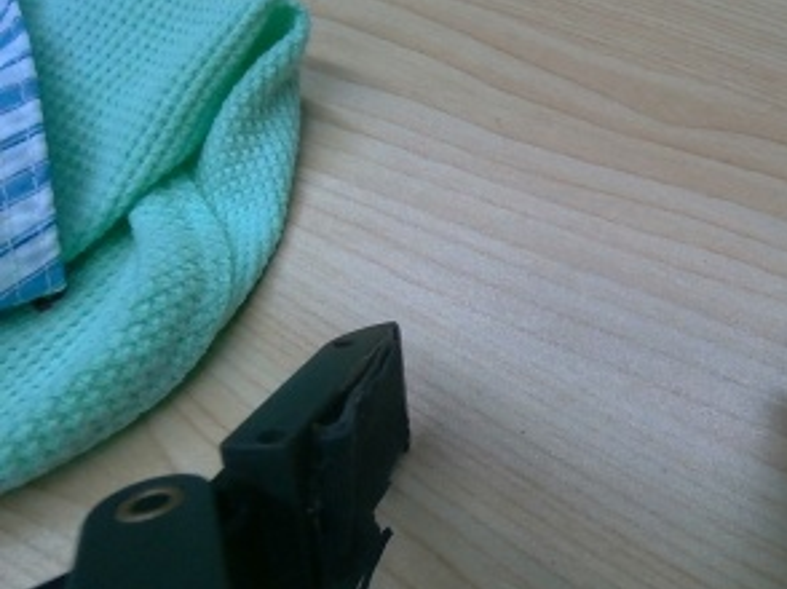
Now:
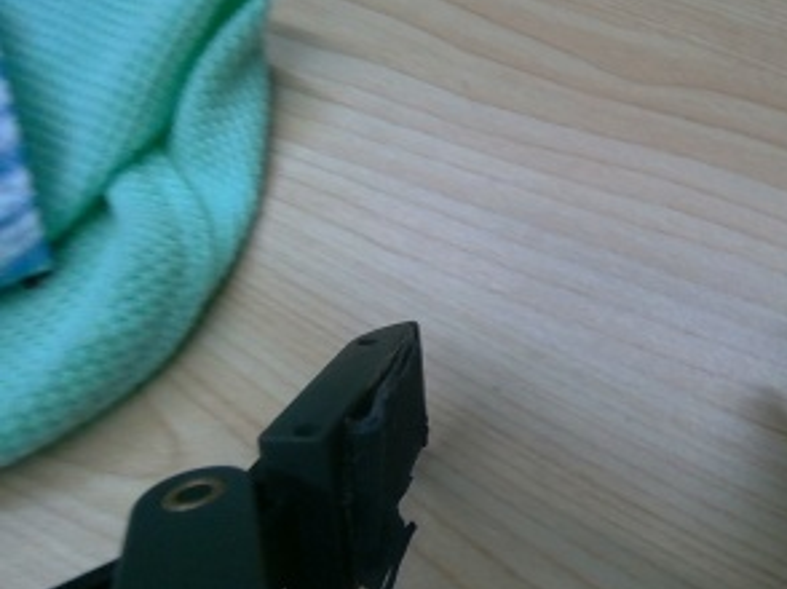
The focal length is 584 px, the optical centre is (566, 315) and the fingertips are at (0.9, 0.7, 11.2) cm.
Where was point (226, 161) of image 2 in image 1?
[252, 188]
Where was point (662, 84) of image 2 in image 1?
[698, 127]
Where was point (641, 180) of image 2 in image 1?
[677, 221]
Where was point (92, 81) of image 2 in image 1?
[125, 105]
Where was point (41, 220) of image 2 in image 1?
[58, 240]
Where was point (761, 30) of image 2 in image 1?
out of view
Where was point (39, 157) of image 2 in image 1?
[63, 178]
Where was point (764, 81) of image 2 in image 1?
out of view
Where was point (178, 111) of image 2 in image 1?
[208, 136]
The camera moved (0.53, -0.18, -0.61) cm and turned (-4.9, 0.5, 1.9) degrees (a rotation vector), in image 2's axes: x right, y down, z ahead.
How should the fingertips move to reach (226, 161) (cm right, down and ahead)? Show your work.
In image 1: (252, 188)
Lens distortion: small
Without the rotation = (252, 188) rotated by (4.9, -0.5, -1.9) degrees = (233, 145)
Parallax in y = 145 - 161 = -16 px
Pixels from centre = 145 - 315 = -170 px
Depth = (focal length * move down - pixels from centre * move ahead) / parallax = (584 * (-0.18) - (-170) * (-0.61)) / (-16) = (-105.12 - 103.7) / (-16) = -208.82 / (-16) = 13.1 cm
Right of the camera = (x - centre x) * depth / focal length = (226 - 566) * 13.1 / 584 = -7.6 cm
Down from the camera = (y - centre y) * depth / focal length = (161 - 315) * 13.1 / 584 = -3.5 cm
Offset = (right, down, depth) - fingertips = (-7.6, -3.5, 13.1) - (0.9, 0.7, 11.2) = (-8.5, -4.2, 1.9) cm
If I closed now, would that point be between the fingertips? no
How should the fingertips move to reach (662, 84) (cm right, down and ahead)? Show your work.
In image 1: (698, 127)
Lens distortion: small
Without the rotation = (698, 127) rotated by (4.9, -0.5, -1.9) degrees = (690, 66)
Parallax in x = 690 - 662 = 28 px
Pixels from centre = 690 - 566 = 124 px
Depth = (focal length * move right - pixels from centre * move ahead) / parallax = (584 * 0.53 - 124 * (-0.61)) / 28 = (309.52 - (-75.64)) / 28 = 385.16 / 28 = 13.8 cm
Right of the camera = (x - centre x) * depth / focal length = (662 - 566) * 13.8 / 584 = 2.3 cm
Down from the camera = (y - centre y) * depth / focal length = (84 - 315) * 13.8 / 584 = -5.5 cm
Offset = (right, down, depth) - fingertips = (2.3, -5.5, 13.8) - (0.9, 0.7, 11.2) = (1.4, -6.2, 2.6) cm
If I closed now, would that point be between the fingertips? no
